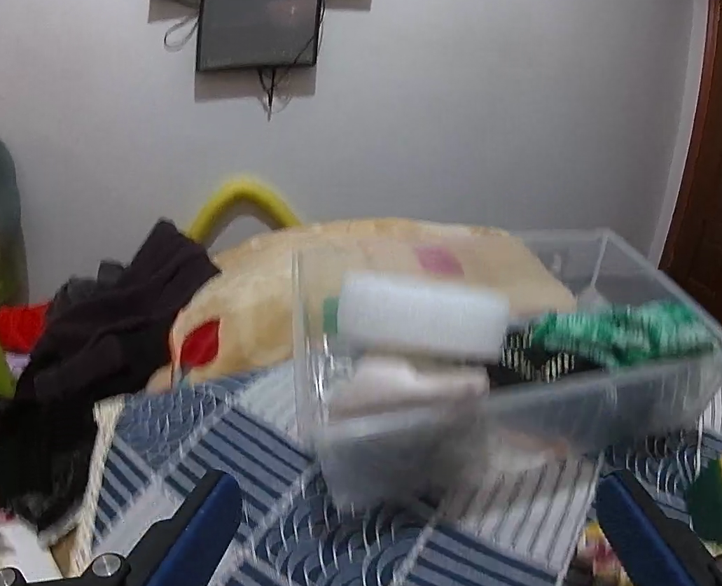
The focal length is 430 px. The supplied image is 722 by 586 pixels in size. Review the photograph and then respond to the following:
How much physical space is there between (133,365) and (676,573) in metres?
0.70

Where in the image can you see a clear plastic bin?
[665, 391]

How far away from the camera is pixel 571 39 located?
1.40 meters

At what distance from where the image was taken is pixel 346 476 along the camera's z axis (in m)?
0.19

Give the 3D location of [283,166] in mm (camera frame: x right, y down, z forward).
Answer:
(-277, -445, 1449)

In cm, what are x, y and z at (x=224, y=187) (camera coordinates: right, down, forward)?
(-48.1, -37.6, 143.0)

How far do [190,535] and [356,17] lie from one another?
154.2 centimetres

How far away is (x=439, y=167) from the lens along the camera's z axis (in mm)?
1577

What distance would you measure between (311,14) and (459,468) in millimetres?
1399

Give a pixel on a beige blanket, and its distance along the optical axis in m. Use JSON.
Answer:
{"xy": [420, 250], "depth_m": 0.300}

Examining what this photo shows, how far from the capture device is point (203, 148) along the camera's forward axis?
1.35m

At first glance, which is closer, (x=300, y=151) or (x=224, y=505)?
(x=224, y=505)

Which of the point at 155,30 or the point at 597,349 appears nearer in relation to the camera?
the point at 597,349

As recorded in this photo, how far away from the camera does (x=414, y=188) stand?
1593mm

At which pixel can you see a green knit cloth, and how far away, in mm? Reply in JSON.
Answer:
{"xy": [623, 335], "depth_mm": 208}

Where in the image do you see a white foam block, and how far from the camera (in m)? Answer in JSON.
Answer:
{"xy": [420, 321], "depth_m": 0.182}

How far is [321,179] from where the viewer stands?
1501mm

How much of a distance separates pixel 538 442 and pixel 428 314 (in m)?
0.09

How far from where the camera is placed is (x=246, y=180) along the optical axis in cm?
144.1

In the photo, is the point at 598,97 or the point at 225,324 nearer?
the point at 225,324

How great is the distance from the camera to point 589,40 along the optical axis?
1.41 metres
